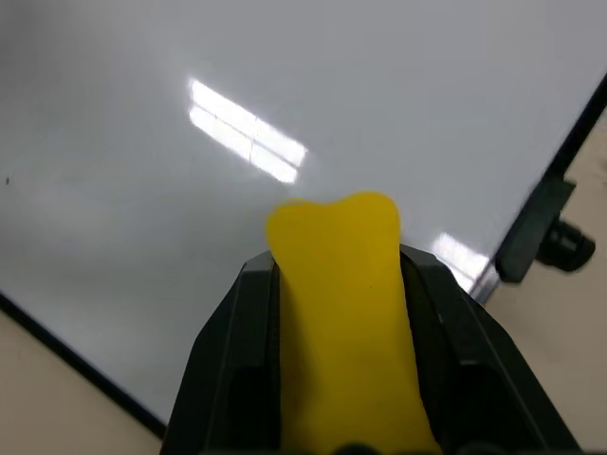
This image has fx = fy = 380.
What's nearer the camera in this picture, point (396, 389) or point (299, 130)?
point (396, 389)
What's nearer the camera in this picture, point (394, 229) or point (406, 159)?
point (394, 229)
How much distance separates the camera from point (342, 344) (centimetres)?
7.9 centimeters
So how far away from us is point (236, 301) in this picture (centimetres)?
7.3 centimeters
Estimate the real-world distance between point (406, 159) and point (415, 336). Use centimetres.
5.5 centimeters
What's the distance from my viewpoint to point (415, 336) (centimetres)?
7.8 centimeters
